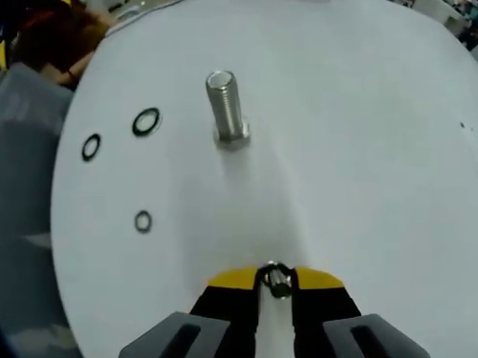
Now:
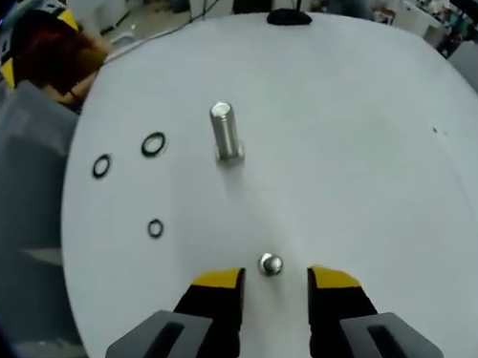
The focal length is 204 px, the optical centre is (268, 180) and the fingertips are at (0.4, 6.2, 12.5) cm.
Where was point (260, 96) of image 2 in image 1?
[272, 68]
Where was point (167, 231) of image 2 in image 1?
[157, 225]
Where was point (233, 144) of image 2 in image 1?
[236, 122]
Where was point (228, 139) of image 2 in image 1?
[230, 116]
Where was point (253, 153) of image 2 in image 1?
[262, 134]
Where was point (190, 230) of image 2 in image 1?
[183, 223]
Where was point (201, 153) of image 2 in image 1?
[199, 132]
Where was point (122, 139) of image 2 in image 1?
[115, 117]
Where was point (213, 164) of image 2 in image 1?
[212, 146]
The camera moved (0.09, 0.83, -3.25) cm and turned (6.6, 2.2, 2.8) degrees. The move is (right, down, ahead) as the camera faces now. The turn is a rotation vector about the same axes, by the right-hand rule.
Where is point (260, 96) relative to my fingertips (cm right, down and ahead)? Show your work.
Same point in image 1: (272, 68)
Lens distortion: too large to triangulate
Depth ≈ 24.9 cm
Right of the camera ≈ -1.0 cm
Down from the camera ≈ -10.8 cm
Offset = (right, down, depth) - fingertips = (-1.0, -10.8, 24.9) - (0.4, 6.2, 12.5) = (-1.4, -17.0, 12.4) cm
If I closed now, would that point be between the fingertips? no
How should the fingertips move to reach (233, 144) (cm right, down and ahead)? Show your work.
Same point in image 1: (236, 122)
Lens distortion: small
With the camera's turn undone = (236, 122) rotated by (-6.6, -2.2, -2.8) degrees = (227, 148)
Shift in x = 227 - 233 = -6 px, too small to triangulate
Depth ≈ 18.1 cm
Right of the camera = (x - centre x) * depth / focal length = (233 - 268) * 18.1 / 204 = -3.1 cm
Down from the camera = (y - centre y) * depth / focal length = (144 - 180) * 18.1 / 204 = -3.2 cm
Offset = (right, down, depth) - fingertips = (-3.1, -3.2, 18.1) - (0.4, 6.2, 12.5) = (-3.5, -9.4, 5.6) cm
If I closed now, would that point be between the fingertips? no
